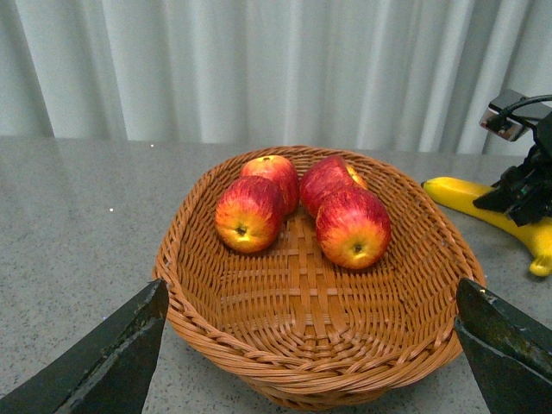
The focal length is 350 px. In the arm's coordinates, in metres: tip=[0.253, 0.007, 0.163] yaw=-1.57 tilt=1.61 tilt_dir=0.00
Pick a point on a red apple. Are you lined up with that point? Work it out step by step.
Red apple: pixel (277, 168)
Spot straight below the gripper: below the image
Error right in the image: about -0.005 m
Error up in the image: about 0.262 m
Image right, in the arm's axes = (cos(yaw), sin(yaw)) = (cos(-1.57), sin(-1.57)) = (0.001, -1.000)
Image up, in the arm's axes = (-sin(yaw), cos(yaw)) = (1.000, 0.001)
Move = error right * image right + error up * image up = -0.005 * (0.001, -1.000) + 0.262 * (1.000, 0.001) = (0.262, 0.005) m
New position = tip + move = (0.253, 0.007) + (0.262, 0.005) = (0.515, 0.012) m
Distance to move = sqrt(0.262^2 + 0.005^2) = 0.262 m
Lined up (within 0.02 m)? 0.262 >= 0.02, so no
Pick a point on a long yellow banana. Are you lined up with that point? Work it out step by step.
Long yellow banana: pixel (453, 193)
Spot straight below the gripper: below the image
Error right in the image: about 0.226 m
Error up in the image: about 0.327 m
Image right, in the arm's axes = (cos(yaw), sin(yaw)) = (cos(-1.57), sin(-1.57)) = (0.001, -1.000)
Image up, in the arm's axes = (-sin(yaw), cos(yaw)) = (1.000, 0.001)
Move = error right * image right + error up * image up = 0.226 * (0.001, -1.000) + 0.327 * (1.000, 0.001) = (0.327, -0.226) m
New position = tip + move = (0.253, 0.007) + (0.327, -0.226) = (0.580, -0.219) m
Distance to move = sqrt(0.327^2 + (-0.226)^2) = 0.397 m
Lined up (within 0.02 m)? 0.397 >= 0.02, so no
